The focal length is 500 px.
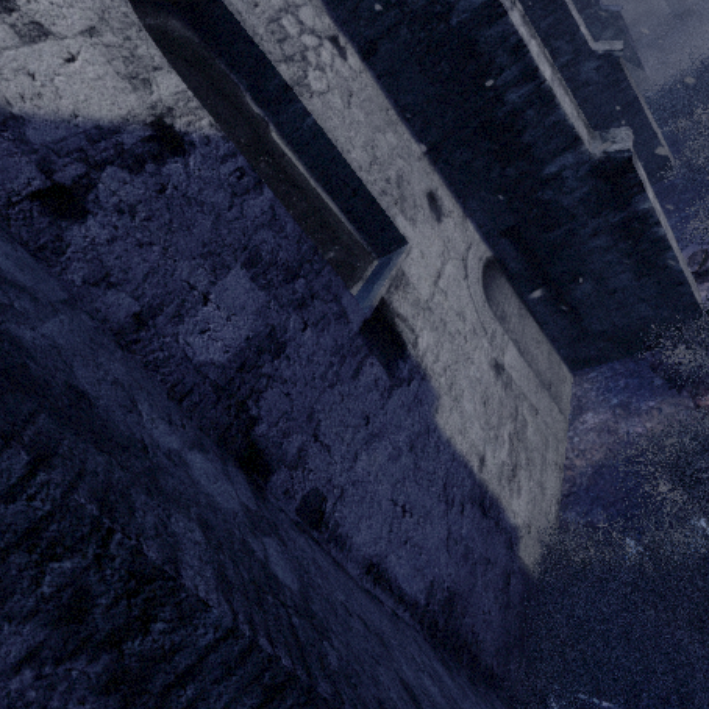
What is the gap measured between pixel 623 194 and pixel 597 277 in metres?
0.91

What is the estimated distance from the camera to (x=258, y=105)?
385 centimetres

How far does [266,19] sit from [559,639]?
4.96m

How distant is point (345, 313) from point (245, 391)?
102 cm

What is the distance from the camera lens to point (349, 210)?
4.20m

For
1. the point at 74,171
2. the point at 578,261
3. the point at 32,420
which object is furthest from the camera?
the point at 578,261

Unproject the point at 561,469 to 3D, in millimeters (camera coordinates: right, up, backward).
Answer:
(2086, -1152, -5022)

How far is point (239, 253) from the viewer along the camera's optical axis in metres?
2.85

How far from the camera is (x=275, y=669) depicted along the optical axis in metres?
1.12

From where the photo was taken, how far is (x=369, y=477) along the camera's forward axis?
3062mm

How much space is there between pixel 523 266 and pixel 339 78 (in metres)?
2.69

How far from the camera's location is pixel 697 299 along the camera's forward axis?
4.97 m

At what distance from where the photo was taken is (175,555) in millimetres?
1103

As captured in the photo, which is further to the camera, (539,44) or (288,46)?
(539,44)

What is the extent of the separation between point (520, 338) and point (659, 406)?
1466 mm

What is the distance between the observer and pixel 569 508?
4682mm

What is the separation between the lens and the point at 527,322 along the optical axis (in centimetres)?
550

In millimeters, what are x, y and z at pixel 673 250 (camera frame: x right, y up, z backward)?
(3052, 994, -4726)

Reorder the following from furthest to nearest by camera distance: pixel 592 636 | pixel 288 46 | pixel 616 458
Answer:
pixel 616 458 > pixel 288 46 > pixel 592 636

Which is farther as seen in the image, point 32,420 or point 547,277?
point 547,277

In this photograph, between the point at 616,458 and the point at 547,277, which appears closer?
the point at 616,458

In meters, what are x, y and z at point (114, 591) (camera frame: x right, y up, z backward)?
(-0.47, -0.46, -0.99)

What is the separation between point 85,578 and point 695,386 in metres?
5.35
